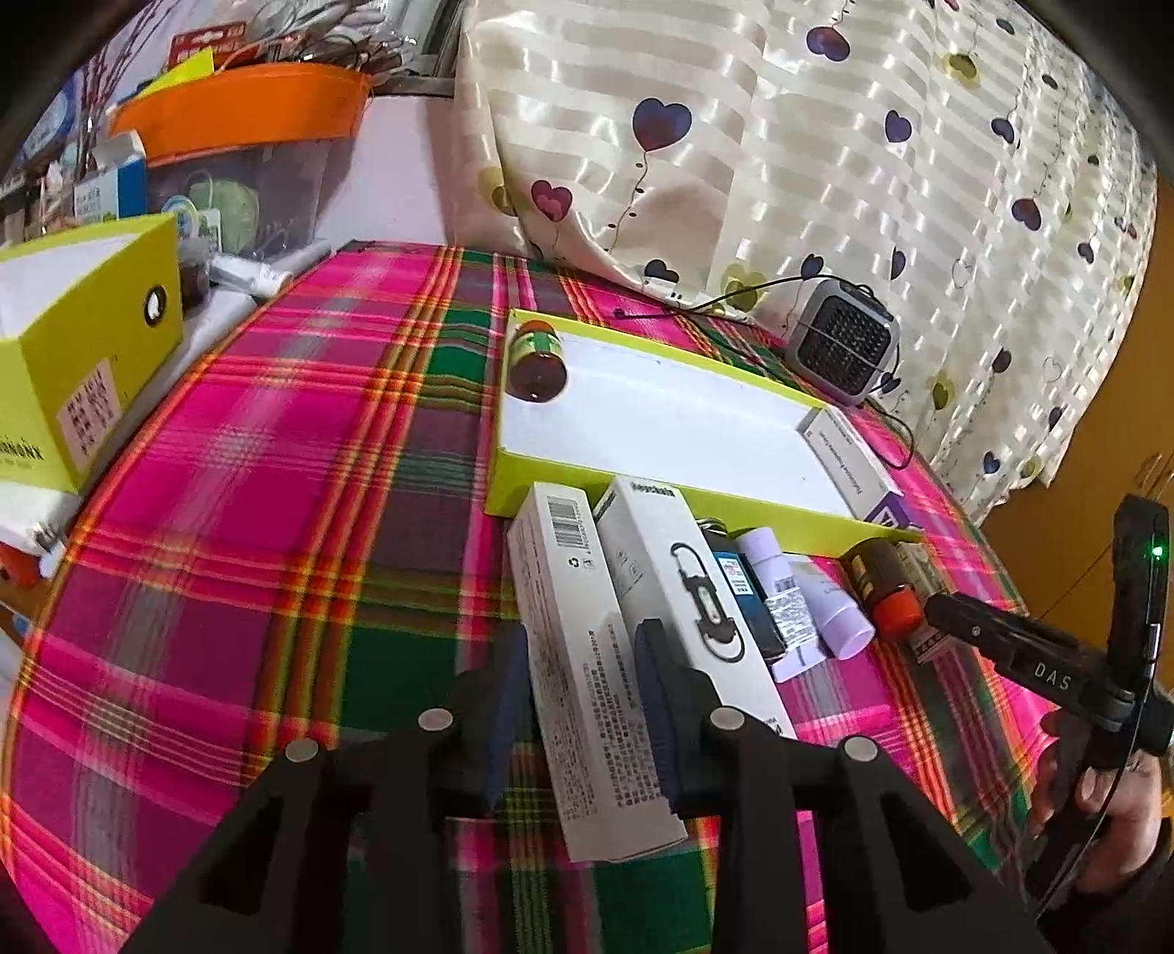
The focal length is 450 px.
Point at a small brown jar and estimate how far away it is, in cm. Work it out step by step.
Pixel: (537, 358)
Edge pixels: (506, 359), (564, 362)
Size in the image = √((564 - 506)² + (362 - 359)²) = 58 px
Real size ≈ 3.2 cm
Depth = focal length × real size / size in the image = 450 × 3.2 / 58 = 24.8 cm
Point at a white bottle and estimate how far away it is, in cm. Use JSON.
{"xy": [777, 586], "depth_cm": 18.4}
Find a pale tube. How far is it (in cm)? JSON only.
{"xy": [833, 613], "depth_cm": 18.1}
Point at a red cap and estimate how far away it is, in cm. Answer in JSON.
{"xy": [899, 614], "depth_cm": 19.2}
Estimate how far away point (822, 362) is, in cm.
45.3
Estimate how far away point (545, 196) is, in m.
0.372
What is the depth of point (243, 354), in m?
0.212
